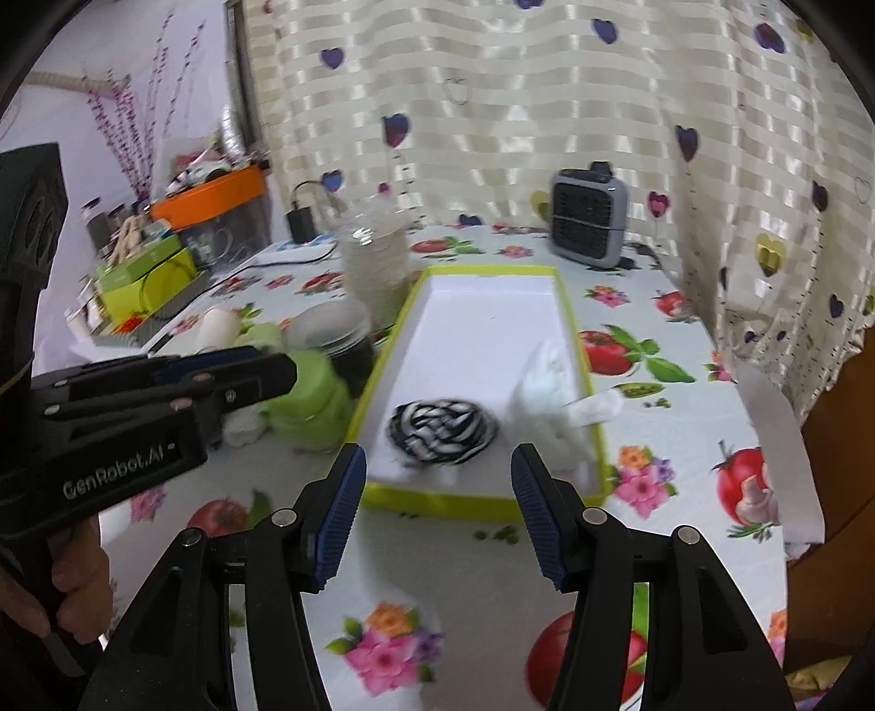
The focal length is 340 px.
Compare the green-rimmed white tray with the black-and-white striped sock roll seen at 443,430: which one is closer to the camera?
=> the green-rimmed white tray
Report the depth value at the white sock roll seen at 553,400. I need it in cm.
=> 18.1 cm
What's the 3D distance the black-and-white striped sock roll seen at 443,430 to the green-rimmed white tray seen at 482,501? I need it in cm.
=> 5.8 cm
